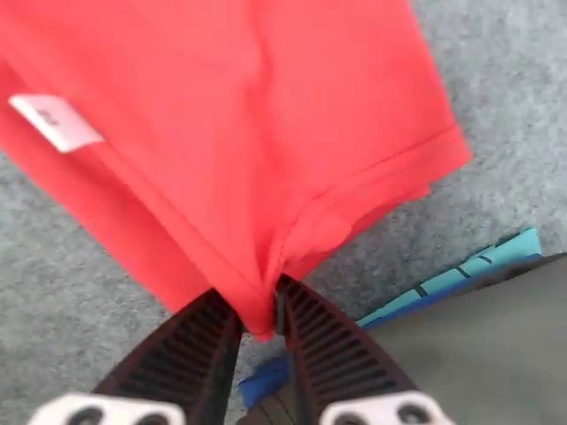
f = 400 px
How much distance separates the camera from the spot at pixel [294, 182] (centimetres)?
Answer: 16.5
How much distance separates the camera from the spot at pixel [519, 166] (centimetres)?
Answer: 21.0
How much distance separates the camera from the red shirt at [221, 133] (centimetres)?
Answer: 15.1
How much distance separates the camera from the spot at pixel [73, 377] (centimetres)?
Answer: 17.6
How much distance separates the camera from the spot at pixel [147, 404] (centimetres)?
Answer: 7.1
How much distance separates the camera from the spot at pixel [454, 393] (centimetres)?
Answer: 17.0
